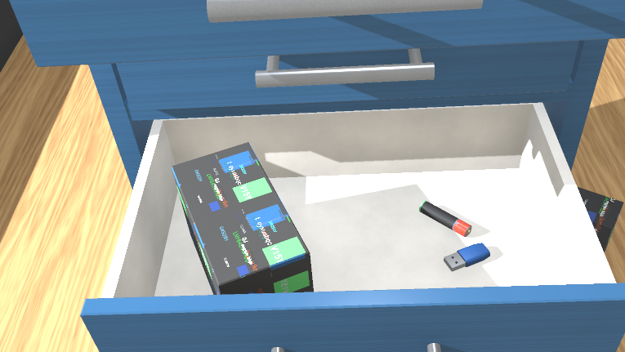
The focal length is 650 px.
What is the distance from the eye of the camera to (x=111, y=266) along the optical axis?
425 mm

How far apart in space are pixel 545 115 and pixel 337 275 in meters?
0.205

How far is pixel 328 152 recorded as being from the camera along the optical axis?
55.8 centimetres

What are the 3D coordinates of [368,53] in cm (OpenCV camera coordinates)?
(3.9, -8.5, 45.1)

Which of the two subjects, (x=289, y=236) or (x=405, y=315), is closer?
(x=405, y=315)

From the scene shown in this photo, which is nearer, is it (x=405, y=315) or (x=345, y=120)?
(x=405, y=315)

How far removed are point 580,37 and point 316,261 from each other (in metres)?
0.262

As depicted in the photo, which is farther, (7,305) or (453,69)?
(7,305)

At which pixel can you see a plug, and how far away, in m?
(467,256), 0.492 m

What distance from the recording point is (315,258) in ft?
1.673

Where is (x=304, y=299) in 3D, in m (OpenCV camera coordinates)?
(-0.005, 0.071, 0.377)

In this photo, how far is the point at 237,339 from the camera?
1.298 ft

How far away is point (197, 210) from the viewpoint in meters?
0.446

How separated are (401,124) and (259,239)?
0.178m

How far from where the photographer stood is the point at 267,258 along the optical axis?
1.350 ft

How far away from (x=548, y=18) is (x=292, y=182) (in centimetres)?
30.0

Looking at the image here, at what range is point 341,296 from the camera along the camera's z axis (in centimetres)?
37.8

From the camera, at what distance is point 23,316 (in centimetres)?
77.6

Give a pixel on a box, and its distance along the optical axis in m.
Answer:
[241, 225], 0.433 m

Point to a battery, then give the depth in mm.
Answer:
(445,218), 519 mm
